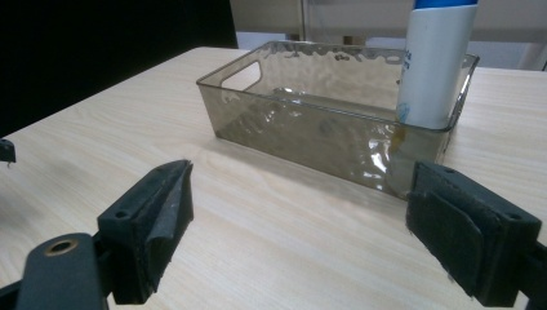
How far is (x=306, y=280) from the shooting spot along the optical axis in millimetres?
200

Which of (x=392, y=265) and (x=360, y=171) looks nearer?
(x=392, y=265)

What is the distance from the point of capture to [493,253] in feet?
0.211

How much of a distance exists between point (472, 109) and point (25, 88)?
1093 mm

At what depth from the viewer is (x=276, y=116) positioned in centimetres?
27.3

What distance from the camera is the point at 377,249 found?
211 mm

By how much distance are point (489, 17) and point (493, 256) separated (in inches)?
62.97

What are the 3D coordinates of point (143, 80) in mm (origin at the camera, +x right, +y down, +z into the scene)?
(-269, -154, 581)

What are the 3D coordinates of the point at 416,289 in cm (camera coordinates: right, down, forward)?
(9.5, 9.0, 18.5)

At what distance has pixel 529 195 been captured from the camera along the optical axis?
9.08 inches

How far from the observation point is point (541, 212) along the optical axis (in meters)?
0.217

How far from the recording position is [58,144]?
16.46 inches

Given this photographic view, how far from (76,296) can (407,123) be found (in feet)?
0.683

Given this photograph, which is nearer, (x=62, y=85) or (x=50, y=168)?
(x=50, y=168)

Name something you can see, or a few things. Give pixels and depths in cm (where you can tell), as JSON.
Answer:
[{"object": "smoked clear bin", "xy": [336, 138]}, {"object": "bottle", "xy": [435, 61], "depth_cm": 17.1}]

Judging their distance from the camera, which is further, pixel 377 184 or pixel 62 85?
pixel 62 85

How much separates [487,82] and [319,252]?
359 mm

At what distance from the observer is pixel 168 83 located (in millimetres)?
553
